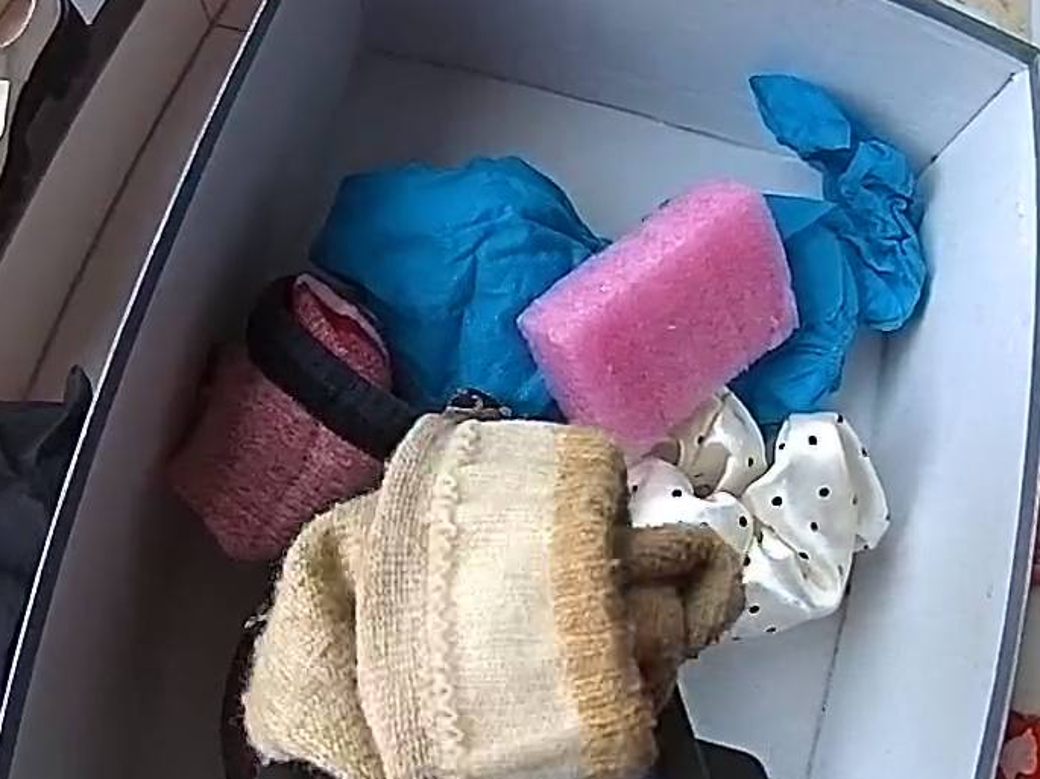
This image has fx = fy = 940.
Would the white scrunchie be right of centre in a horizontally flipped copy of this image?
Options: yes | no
no
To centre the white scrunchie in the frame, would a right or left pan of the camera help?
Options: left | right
right
